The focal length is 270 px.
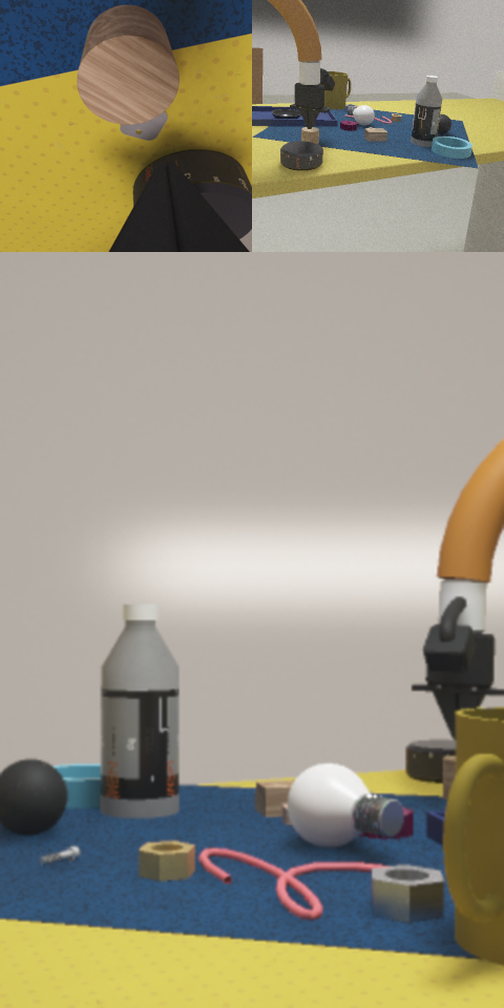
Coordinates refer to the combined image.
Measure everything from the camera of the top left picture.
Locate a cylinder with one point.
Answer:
(127,66)

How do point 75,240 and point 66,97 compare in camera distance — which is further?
point 75,240

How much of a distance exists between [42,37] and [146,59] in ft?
0.197

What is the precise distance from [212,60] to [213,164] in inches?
2.58

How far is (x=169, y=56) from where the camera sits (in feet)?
0.323

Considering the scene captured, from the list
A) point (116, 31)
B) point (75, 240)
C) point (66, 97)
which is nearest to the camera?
point (116, 31)

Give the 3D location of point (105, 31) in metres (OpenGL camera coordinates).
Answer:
(-0.008, 0.036, -0.102)

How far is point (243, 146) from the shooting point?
181 millimetres

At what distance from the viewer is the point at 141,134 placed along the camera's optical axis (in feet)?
0.553

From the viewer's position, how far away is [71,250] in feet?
0.908

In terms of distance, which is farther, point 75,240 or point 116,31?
point 75,240

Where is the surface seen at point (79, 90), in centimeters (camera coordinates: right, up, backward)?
(-1.9, 1.4, -10.8)

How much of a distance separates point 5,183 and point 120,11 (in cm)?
15.7

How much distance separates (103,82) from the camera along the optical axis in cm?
10.5

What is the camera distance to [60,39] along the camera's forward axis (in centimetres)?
13.1

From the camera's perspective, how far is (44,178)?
201mm

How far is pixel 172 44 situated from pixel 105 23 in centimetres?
4.0

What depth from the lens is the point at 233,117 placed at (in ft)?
0.541
